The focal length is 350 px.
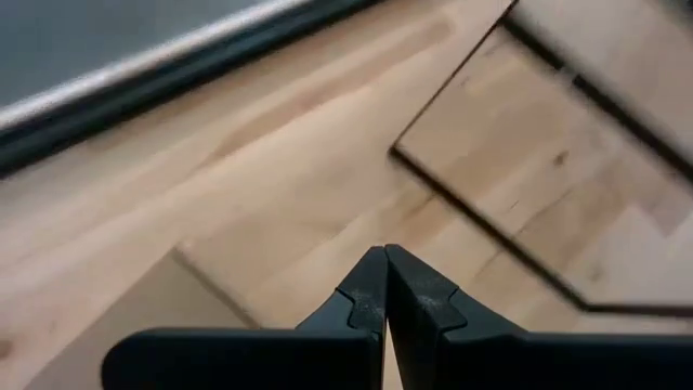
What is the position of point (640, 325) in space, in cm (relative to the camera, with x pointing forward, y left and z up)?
(28.7, -24.1, -10.5)

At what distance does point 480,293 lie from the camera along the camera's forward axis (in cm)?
26.3

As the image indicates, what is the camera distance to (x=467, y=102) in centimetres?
30.2

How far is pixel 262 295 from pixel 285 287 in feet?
0.050

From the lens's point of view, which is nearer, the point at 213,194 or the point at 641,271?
the point at 213,194

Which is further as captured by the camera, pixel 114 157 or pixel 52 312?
pixel 114 157

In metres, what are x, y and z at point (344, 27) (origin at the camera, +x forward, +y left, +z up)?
(0.293, 0.004, 0.143)

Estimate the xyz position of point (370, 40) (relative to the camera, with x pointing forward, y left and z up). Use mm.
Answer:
(296, -18, 133)

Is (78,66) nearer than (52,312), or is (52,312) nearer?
(52,312)

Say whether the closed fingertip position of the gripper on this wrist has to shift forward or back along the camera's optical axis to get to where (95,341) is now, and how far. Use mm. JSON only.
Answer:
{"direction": "forward", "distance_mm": 51}

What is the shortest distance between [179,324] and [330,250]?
0.348 feet

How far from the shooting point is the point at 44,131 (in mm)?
216

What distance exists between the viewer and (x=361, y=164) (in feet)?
0.875

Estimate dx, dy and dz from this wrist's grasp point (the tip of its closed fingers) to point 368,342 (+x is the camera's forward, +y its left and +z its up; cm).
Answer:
(-7.5, 0.8, 0.5)

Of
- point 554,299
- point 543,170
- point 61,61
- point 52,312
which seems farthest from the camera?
point 543,170

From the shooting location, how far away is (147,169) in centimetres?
23.2

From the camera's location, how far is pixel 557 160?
0.309 m

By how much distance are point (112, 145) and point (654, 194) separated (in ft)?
1.495

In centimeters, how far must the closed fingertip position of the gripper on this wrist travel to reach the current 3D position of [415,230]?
15.9

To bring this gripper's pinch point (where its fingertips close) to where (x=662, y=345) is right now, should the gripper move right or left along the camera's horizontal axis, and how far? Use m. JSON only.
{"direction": "right", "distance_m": 0.020}

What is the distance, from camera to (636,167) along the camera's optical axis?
1.077 ft

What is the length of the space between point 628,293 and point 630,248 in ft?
0.129

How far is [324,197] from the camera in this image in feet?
0.834

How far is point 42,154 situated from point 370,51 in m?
0.244

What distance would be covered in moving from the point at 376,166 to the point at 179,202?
0.141 meters

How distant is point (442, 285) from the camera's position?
74 mm

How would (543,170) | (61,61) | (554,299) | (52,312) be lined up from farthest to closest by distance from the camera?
(543,170)
(554,299)
(61,61)
(52,312)
